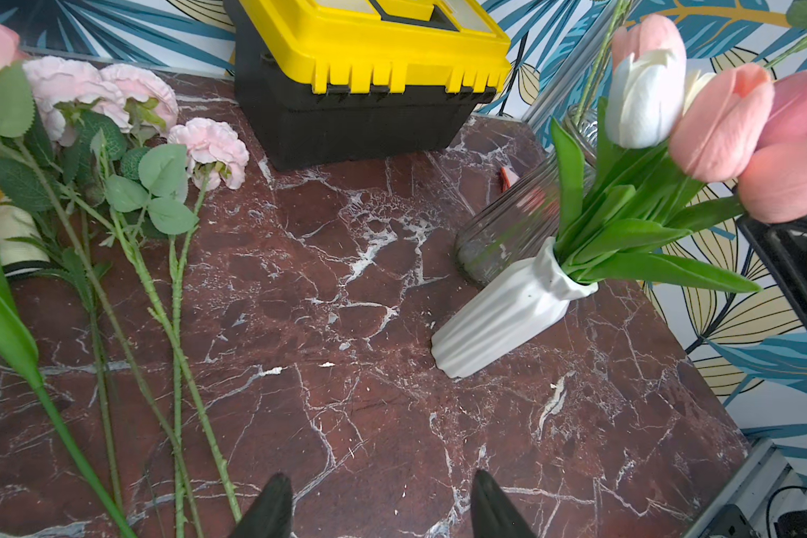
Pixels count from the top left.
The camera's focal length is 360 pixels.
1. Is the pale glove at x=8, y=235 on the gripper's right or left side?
The answer is left.
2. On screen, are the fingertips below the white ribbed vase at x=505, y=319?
Yes.
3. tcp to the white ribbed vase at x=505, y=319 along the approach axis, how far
Roughly 20.7 cm ahead of the tips.
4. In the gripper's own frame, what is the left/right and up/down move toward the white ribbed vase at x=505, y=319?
Go 11.2 cm to the right and 8.3 cm down.
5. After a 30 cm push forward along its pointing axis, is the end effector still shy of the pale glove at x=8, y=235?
No.
